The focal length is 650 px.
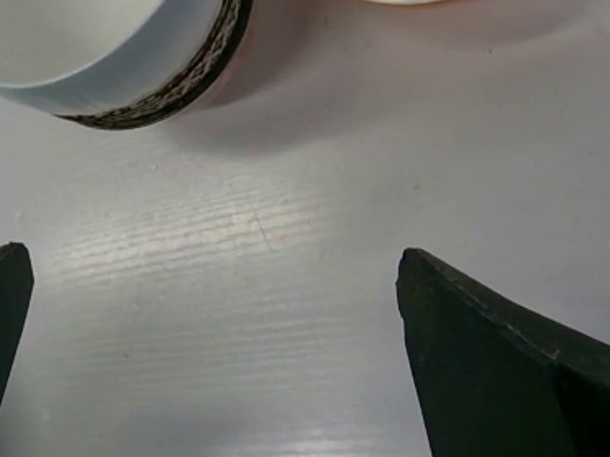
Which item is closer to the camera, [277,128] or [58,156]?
[277,128]

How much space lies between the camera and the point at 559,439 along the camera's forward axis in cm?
8.0

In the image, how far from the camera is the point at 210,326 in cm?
30.9

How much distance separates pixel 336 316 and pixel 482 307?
186 millimetres

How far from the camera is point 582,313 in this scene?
0.880ft

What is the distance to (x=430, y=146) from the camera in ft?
0.94

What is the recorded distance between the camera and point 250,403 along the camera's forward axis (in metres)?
0.30

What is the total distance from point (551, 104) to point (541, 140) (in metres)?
0.01

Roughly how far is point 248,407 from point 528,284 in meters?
0.13

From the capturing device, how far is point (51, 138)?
1.112 feet

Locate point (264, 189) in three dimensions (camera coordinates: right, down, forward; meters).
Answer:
(-0.019, -0.019, 0.305)

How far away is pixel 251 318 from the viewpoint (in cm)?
30.4

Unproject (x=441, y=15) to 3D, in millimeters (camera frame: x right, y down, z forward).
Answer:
(60, -95, 288)

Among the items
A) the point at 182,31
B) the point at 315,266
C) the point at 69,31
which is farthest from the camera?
the point at 315,266

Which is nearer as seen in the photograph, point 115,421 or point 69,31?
point 69,31

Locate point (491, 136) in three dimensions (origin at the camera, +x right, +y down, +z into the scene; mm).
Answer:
(78, -39, 280)

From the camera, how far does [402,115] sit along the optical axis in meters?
0.29

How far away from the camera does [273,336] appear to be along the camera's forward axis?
300 mm

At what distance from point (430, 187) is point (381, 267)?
4.1 cm

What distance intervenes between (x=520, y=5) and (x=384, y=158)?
0.09 metres

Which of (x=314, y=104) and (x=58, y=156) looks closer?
(x=314, y=104)

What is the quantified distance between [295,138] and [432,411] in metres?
0.19

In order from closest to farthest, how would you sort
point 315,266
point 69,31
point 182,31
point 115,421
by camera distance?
point 182,31 < point 69,31 < point 315,266 < point 115,421
